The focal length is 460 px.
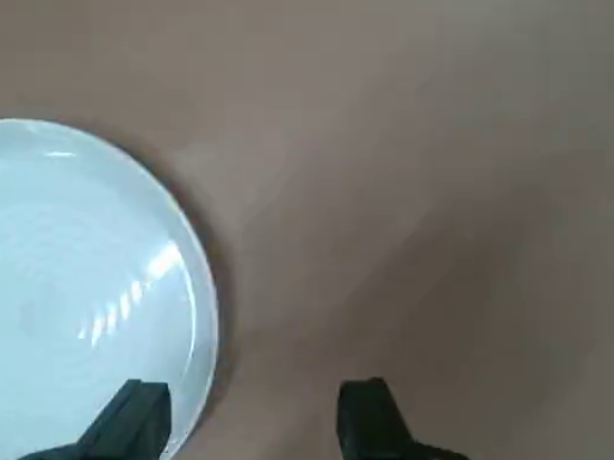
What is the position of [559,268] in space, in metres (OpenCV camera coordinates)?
(0.118, 0.018, 0.219)

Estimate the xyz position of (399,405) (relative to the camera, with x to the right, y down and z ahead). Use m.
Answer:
(0.044, 0.084, 0.219)

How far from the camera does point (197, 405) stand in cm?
21.0

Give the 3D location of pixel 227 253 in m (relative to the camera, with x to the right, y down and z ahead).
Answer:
(-0.038, 0.011, 0.219)

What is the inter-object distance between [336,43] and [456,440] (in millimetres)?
197

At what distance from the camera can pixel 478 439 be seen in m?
0.220

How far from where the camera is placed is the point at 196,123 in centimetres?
22.0

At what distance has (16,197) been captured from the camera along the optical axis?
219mm

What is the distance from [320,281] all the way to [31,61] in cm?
17.6

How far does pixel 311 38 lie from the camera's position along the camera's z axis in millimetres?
218

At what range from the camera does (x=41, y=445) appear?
219mm

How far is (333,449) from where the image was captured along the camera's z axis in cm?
22.0

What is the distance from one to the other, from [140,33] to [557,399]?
26.4 cm

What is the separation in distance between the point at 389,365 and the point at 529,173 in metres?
0.111

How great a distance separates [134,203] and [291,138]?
0.265ft

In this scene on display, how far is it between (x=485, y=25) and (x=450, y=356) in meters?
0.155

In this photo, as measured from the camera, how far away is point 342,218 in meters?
0.219

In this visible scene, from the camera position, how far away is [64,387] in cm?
21.9
